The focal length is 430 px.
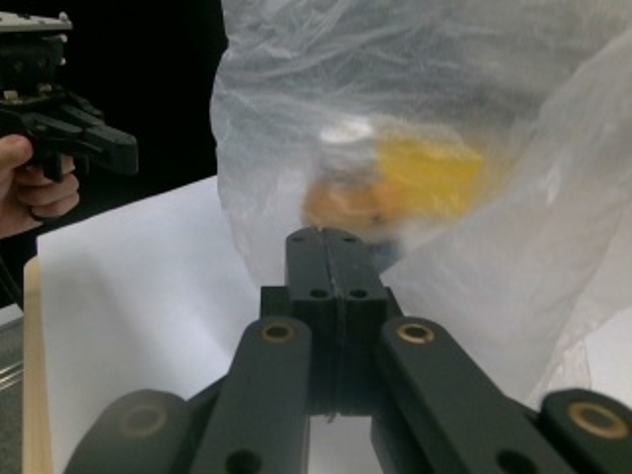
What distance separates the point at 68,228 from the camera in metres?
0.541

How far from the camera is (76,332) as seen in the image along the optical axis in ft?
1.216

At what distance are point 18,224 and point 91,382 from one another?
0.494ft

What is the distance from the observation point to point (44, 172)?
0.314 m

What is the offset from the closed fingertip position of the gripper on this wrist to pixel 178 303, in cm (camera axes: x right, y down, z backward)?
(-12.8, 5.5, -28.0)

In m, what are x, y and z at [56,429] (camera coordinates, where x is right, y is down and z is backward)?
(-0.184, 0.137, -0.288)

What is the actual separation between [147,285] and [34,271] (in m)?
0.159

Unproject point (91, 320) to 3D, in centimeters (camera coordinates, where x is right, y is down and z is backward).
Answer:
(-20.8, 7.8, -38.2)

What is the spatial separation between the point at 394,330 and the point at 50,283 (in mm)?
475

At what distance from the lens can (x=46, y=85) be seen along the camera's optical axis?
31.5 cm

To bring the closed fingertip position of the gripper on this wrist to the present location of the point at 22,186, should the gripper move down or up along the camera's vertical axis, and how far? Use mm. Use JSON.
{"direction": "up", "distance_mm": 48}

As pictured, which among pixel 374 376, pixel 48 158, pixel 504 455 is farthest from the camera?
pixel 48 158

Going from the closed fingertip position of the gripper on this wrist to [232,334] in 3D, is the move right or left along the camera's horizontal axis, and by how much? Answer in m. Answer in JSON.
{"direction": "left", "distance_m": 0.070}

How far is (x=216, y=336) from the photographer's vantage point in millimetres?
353

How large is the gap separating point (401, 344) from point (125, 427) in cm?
4.1

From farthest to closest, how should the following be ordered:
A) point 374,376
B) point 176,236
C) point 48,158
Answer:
1. point 176,236
2. point 48,158
3. point 374,376

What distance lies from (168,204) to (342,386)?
53.5cm

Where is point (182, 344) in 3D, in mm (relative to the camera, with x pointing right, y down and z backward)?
(-110, 89, -347)

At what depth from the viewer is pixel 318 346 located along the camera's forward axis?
0.081 meters

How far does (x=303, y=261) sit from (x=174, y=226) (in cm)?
45.4

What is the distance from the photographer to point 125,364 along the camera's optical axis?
334 millimetres

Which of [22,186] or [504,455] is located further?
[22,186]

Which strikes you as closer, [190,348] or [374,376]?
[374,376]

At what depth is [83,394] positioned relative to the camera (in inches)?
12.31

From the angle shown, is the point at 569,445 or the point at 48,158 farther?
the point at 48,158

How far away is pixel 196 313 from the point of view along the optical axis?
1.246 feet

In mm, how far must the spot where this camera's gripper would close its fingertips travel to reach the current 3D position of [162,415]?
64
